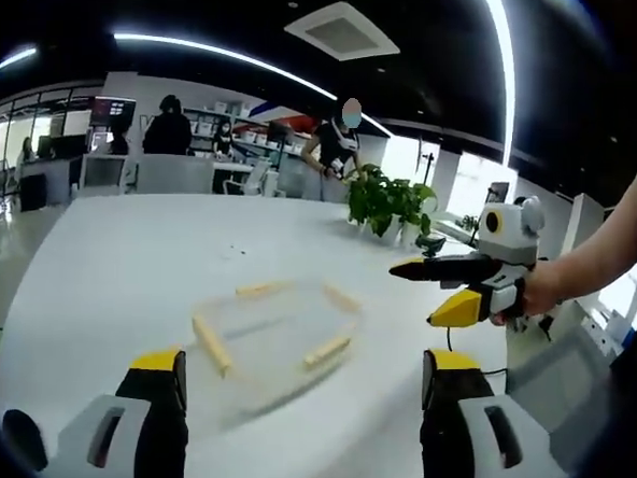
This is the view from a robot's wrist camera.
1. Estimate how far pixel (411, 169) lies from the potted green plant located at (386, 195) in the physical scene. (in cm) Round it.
519
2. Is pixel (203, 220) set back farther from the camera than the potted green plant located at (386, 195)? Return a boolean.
false
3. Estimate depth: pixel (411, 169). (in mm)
5241
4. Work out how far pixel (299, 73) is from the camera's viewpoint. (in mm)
3379
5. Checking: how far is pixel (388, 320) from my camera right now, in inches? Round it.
15
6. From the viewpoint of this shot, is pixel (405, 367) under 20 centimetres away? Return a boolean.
false
